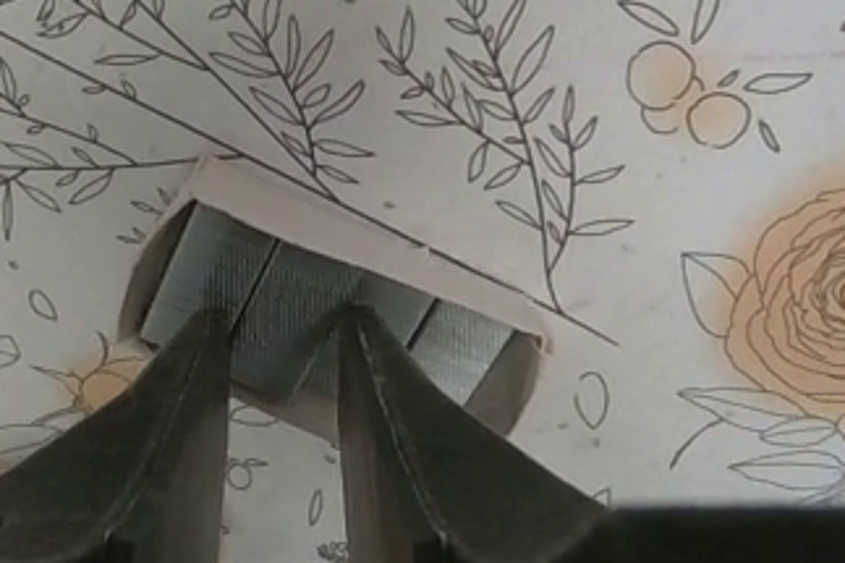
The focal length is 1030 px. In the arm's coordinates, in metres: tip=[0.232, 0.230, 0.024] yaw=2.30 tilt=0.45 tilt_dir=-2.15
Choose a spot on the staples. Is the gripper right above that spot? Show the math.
Staples: pixel (289, 278)
Going straight down, the gripper lands at: (291, 303)
Error right in the picture ≈ 0.000 m
Error up in the picture ≈ 0.004 m
Picture right, in the arm's axes = (cos(yaw), sin(yaw)) = (cos(2.30), sin(2.30)) = (-0.666, 0.746)
Picture up, in the arm's axes = (-sin(yaw), cos(yaw)) = (-0.746, -0.666)
Move = error right * picture right + error up * picture up = 0.000 * (-0.666, 0.746) + 0.004 * (-0.746, -0.666) = (-0.003, -0.003) m
Goal = tip + move = (0.232, 0.230) + (-0.003, -0.003) = (0.229, 0.227) m
Length of the move = sqrt((-0.003)^2 + (-0.003)^2) = 0.004 m
Lined up (within 0.02 m)? 0.004 < 0.02, so yes
